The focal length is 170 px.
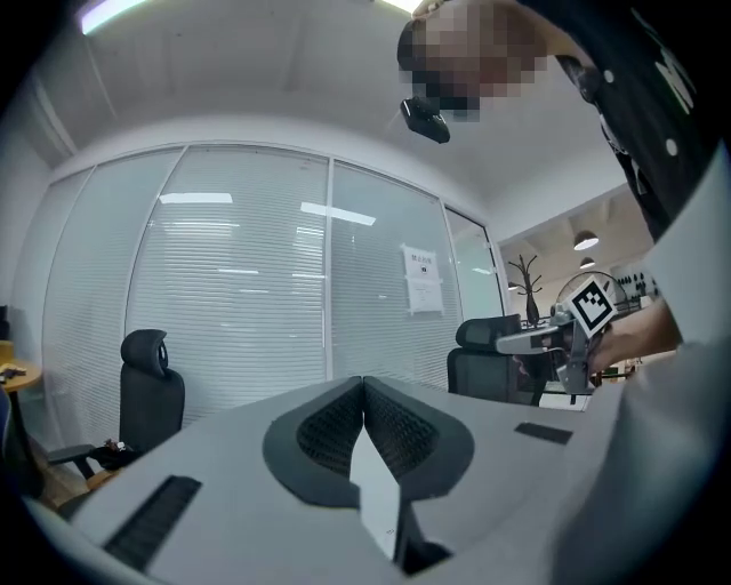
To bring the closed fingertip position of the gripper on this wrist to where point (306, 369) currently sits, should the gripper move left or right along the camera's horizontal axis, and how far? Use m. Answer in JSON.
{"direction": "left", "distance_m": 0.278}

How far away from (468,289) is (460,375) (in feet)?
3.012

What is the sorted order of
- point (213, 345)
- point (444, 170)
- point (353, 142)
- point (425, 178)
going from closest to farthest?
point (213, 345), point (353, 142), point (425, 178), point (444, 170)

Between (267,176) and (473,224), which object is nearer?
(267,176)

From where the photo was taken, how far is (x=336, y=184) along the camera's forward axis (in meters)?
1.066

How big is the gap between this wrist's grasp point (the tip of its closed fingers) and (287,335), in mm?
765

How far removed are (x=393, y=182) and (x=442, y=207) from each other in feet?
1.861

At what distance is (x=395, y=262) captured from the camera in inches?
44.04

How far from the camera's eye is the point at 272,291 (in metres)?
0.777

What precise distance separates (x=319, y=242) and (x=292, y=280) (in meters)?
0.263

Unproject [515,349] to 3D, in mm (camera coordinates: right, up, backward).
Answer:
(233, -86, -204)

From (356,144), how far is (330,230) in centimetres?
99.8

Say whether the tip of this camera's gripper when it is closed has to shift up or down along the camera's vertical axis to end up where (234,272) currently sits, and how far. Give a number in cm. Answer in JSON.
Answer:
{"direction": "up", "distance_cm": 15.1}

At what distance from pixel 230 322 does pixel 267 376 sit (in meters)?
0.302

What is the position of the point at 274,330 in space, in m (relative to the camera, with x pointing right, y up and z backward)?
(-0.414, -0.180, -0.745)

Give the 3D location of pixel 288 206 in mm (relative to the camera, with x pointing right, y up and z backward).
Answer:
(-436, 506, -898)

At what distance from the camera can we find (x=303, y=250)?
882 mm

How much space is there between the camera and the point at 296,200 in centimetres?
92.5

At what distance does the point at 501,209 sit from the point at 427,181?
4.042 feet

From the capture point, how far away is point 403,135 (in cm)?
151.2

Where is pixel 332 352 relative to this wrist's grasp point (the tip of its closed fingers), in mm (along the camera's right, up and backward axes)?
(-159, -251, -725)

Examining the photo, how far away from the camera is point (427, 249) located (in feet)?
4.198

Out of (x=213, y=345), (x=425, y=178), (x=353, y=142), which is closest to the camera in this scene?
(x=213, y=345)

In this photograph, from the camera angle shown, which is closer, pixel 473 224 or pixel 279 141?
pixel 279 141

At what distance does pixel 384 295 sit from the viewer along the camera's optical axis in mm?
1030

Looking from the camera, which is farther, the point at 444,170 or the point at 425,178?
the point at 444,170

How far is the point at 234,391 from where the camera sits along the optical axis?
607 millimetres
